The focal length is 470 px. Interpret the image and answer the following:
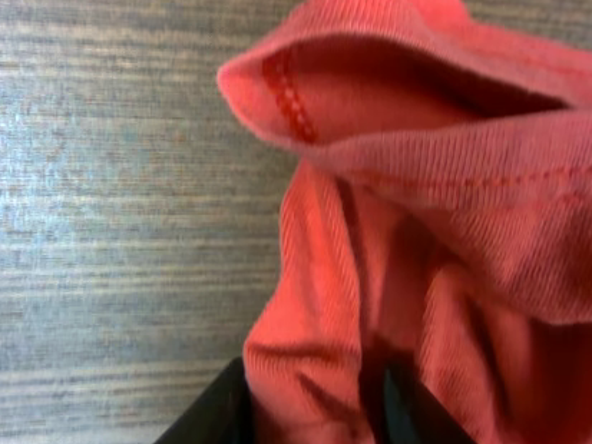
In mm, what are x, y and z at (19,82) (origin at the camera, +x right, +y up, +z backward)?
(-54, 27, -93)

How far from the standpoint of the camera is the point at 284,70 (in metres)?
0.085

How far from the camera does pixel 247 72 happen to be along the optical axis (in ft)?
0.288

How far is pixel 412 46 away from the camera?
3.12 inches

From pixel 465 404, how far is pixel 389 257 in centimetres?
3.5

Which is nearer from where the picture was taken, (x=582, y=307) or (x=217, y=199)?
(x=582, y=307)

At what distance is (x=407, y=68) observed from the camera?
0.271 feet

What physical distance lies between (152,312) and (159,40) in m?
0.056

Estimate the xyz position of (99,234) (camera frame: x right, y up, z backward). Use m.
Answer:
(-0.040, -0.002, -0.097)

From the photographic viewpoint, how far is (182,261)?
99mm

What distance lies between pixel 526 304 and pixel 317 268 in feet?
0.124

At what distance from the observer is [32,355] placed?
0.098 metres

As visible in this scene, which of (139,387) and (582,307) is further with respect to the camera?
(139,387)

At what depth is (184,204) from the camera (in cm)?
9.8

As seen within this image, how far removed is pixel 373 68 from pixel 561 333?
0.063m

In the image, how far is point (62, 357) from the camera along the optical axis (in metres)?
0.098

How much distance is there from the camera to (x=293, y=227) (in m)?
0.090

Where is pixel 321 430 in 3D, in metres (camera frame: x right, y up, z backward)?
(0.005, -0.036, -0.081)

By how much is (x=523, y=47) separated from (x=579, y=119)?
0.087ft

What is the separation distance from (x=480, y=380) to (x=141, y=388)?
0.071 meters
